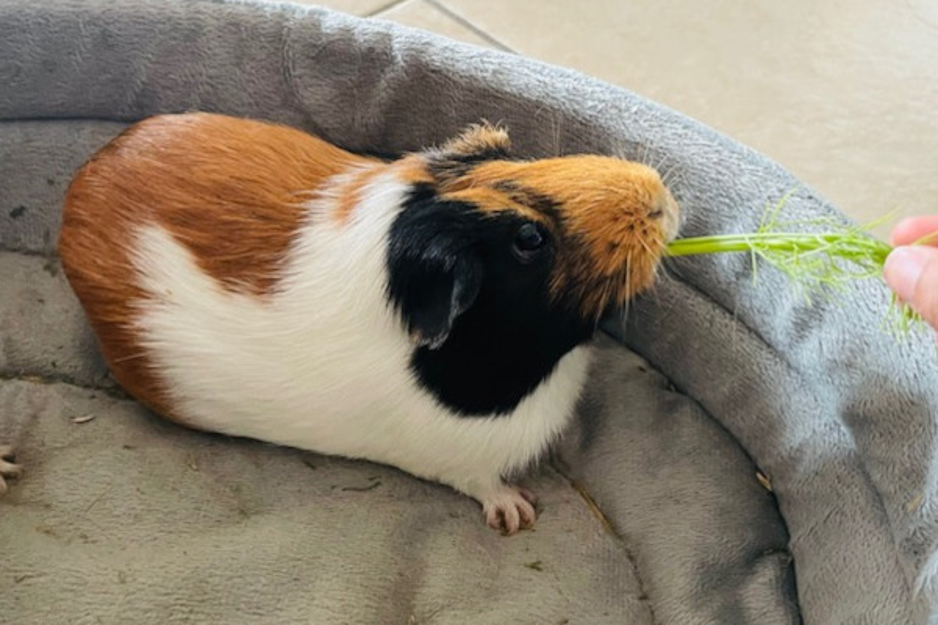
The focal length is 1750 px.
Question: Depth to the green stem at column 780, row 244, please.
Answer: 0.622m

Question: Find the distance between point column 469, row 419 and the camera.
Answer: 0.647m

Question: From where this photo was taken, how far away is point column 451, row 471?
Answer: 0.676m

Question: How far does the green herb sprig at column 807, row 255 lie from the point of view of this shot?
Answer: 0.623m

